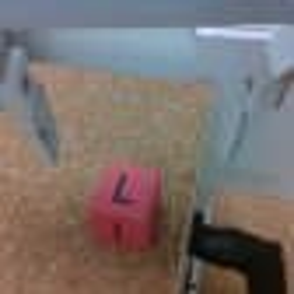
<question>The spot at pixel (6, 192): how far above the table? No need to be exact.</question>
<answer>It's 0 cm up.</answer>
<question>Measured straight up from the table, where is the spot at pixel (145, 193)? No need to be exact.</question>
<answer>Its height is 3 cm.</answer>
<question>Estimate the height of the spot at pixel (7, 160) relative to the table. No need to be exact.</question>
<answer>It's 0 cm up.</answer>
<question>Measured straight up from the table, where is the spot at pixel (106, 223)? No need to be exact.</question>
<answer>It's 2 cm up.</answer>
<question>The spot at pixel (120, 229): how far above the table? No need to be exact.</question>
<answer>It's 2 cm up.</answer>
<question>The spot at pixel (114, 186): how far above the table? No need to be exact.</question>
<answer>It's 3 cm up.</answer>
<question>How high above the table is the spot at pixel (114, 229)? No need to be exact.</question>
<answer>Its height is 2 cm.</answer>
